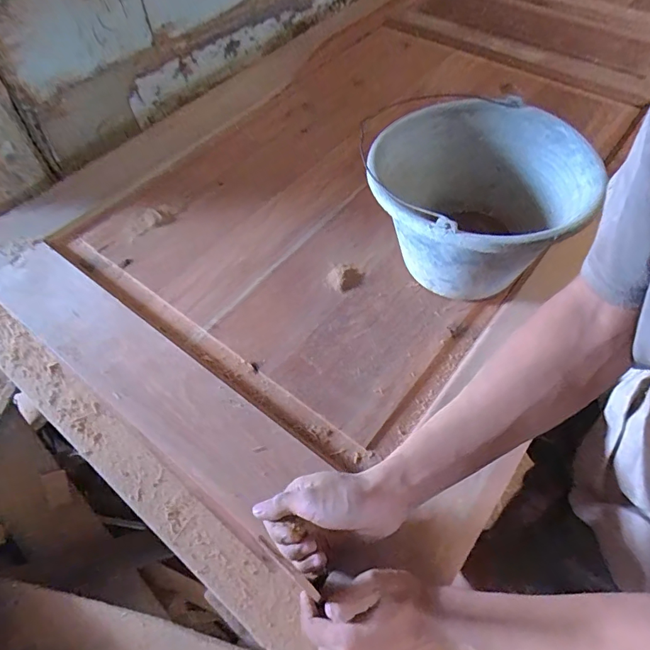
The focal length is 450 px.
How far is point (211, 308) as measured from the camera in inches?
24.11

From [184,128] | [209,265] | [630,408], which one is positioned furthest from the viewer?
[184,128]

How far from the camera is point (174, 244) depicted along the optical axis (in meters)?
0.68

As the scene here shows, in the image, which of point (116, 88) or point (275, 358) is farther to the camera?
point (116, 88)

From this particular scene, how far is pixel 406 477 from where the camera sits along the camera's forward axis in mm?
378

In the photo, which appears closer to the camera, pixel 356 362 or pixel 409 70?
pixel 356 362

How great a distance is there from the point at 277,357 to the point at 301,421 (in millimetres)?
93

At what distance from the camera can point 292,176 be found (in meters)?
0.77

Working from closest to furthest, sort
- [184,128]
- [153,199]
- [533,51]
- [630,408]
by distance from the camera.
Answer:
1. [630,408]
2. [153,199]
3. [184,128]
4. [533,51]

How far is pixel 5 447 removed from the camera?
759 millimetres

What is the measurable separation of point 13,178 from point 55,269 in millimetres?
280

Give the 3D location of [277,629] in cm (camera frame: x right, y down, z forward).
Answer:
(-5.2, 33.0, 47.5)

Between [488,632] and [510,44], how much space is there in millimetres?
1166

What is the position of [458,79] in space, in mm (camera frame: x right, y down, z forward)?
(282, -517, 946)

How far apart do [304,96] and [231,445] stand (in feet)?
2.41

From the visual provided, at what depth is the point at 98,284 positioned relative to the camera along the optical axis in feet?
2.12

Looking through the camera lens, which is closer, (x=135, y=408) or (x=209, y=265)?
(x=135, y=408)

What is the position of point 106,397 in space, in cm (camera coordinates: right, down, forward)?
(-26.6, 9.0, 54.9)

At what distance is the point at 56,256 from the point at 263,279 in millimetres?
309

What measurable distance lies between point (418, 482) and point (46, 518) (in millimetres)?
686

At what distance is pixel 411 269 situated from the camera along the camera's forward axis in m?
0.60

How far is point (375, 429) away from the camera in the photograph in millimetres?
506

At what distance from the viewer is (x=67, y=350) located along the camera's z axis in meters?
0.58
